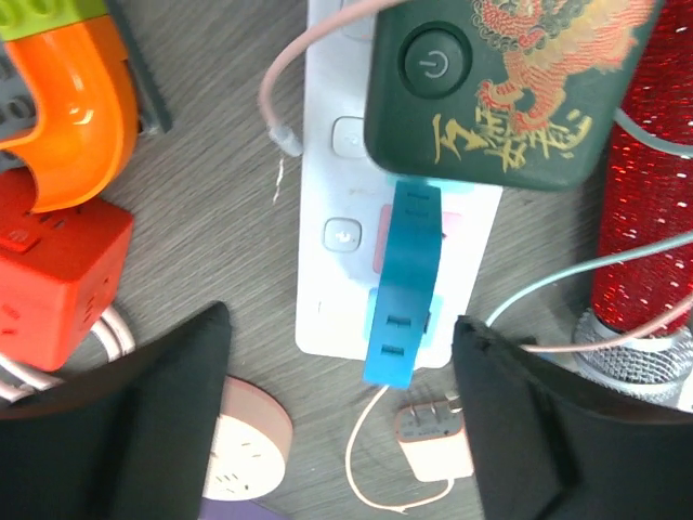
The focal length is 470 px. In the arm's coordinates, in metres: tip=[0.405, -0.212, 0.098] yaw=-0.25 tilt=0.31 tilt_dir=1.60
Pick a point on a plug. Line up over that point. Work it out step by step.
Plug: pixel (431, 433)
Going straight down, the gripper lands at: (356, 234)
Gap right in the image ~ 0.045 m
Gap up in the image ~ -0.142 m
Image right, in the arm's axes = (cos(yaw), sin(yaw)) = (cos(-0.25), sin(-0.25)) = (0.969, -0.247)
Image up, in the arm's axes = (-sin(yaw), cos(yaw)) = (0.247, 0.969)
Move = gap right * image right + gap up * image up = 0.045 * (0.969, -0.247) + (-0.142) * (0.247, 0.969) = (0.009, -0.149) m
Target = tip + move = (0.405, -0.212) + (0.009, -0.149) = (0.414, -0.361) m
Distance to move = sqrt(0.009**2 + (-0.149)**2) = 0.149 m
Lined up before the move (within 0.02 m)? 0.149 >= 0.02, so no
